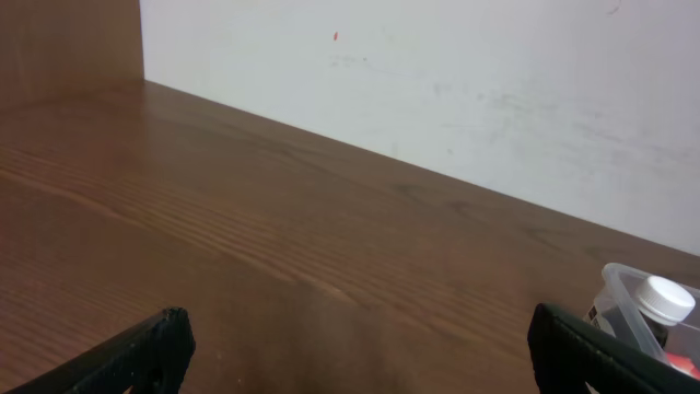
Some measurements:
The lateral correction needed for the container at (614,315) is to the right.
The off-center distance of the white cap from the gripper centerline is 218mm to the right.
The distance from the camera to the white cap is 245mm.
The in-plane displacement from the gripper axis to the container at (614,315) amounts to 201mm to the right and 128mm down.
